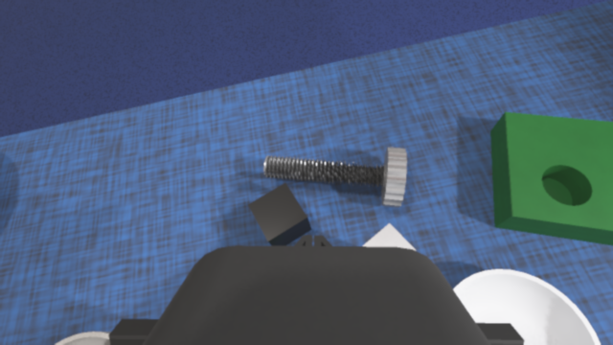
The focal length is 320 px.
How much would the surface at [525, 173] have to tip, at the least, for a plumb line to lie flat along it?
90 deg.
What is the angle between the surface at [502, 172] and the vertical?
0 deg.
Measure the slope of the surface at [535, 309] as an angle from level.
42 deg.
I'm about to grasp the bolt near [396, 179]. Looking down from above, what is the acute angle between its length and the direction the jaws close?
8 deg.
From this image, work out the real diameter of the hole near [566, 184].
3.3cm.
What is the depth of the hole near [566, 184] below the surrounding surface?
2.2cm.
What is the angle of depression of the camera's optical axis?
63 deg.
